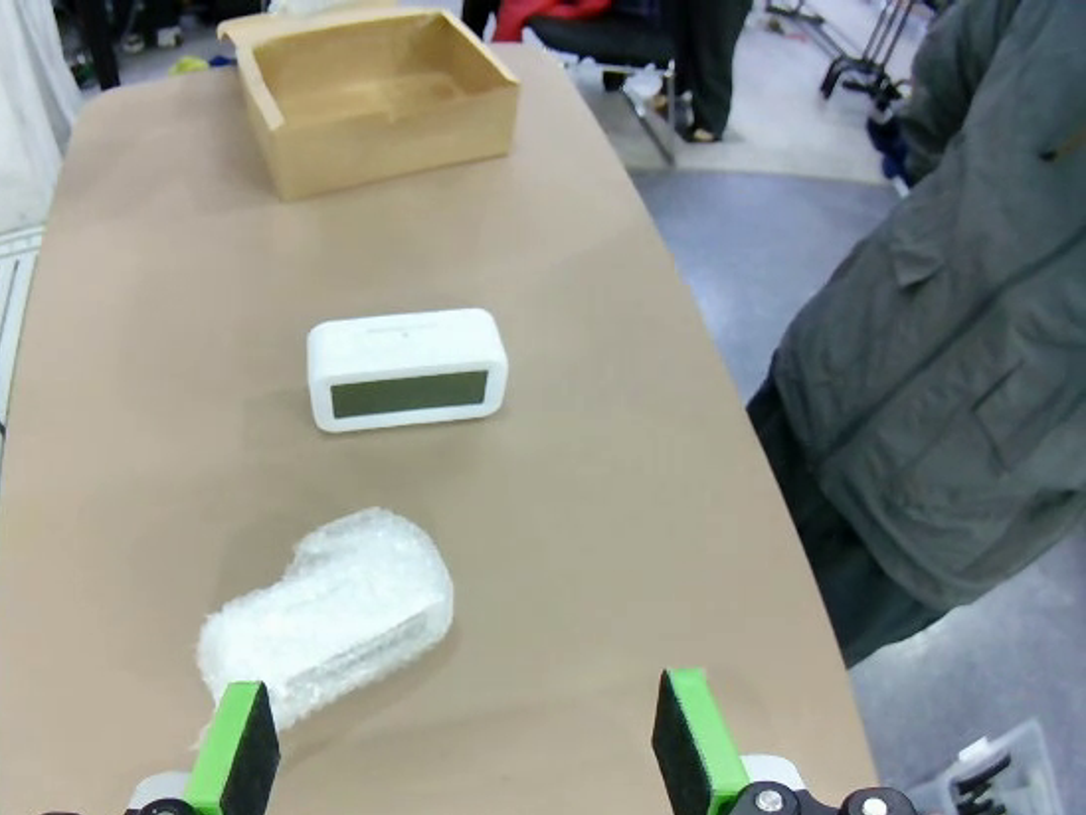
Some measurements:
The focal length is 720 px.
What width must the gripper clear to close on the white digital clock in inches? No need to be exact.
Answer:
3
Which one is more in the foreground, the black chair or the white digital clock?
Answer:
white digital clock
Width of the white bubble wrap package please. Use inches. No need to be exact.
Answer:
3
